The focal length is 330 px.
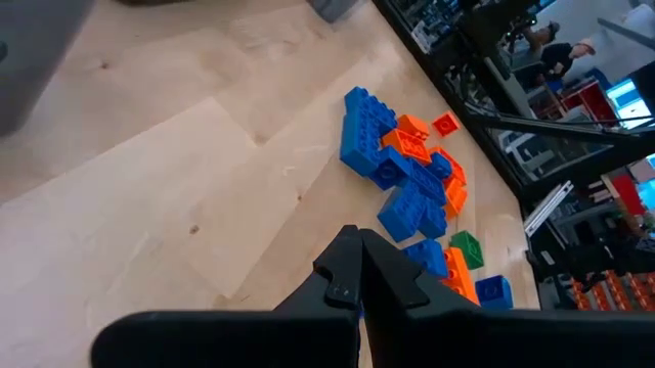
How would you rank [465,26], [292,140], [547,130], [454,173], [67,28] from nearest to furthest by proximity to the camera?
1. [67,28]
2. [292,140]
3. [454,173]
4. [465,26]
5. [547,130]

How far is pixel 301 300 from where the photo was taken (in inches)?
2.38

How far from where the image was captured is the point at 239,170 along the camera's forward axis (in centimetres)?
21.4

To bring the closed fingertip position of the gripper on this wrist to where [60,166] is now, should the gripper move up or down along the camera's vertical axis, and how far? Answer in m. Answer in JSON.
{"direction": "up", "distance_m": 0.028}

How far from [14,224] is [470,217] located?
48.1cm

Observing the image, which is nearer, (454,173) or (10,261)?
(10,261)

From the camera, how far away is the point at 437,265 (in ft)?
0.909

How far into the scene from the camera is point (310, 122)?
0.974ft

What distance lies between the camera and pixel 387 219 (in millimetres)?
301

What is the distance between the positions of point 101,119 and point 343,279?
15.9 centimetres

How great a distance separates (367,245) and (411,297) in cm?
2.6

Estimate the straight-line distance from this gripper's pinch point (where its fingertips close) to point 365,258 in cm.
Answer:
2.5

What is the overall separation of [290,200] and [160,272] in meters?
0.101

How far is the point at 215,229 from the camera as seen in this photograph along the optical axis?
18.2 cm

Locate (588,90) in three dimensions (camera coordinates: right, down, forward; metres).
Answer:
(2.750, -1.027, 3.484)

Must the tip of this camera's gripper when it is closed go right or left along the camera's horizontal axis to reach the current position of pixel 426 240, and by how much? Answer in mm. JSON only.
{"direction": "right", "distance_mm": 74}

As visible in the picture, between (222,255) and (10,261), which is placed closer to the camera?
(10,261)

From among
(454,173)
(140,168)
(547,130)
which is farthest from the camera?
(547,130)

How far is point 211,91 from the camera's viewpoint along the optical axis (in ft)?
0.741

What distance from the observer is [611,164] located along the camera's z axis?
0.660 m

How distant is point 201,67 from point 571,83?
4.453 metres

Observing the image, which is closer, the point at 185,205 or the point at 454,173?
the point at 185,205

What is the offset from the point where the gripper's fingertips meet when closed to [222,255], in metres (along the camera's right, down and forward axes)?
(-0.068, 0.018, 0.068)

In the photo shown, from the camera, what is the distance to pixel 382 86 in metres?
0.469

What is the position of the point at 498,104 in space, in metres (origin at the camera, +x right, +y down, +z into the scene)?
(0.589, -0.288, 1.152)

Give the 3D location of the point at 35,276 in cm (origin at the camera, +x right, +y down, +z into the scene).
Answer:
(-10.8, 3.3, 12.0)

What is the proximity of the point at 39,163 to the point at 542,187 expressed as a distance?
2.768 ft
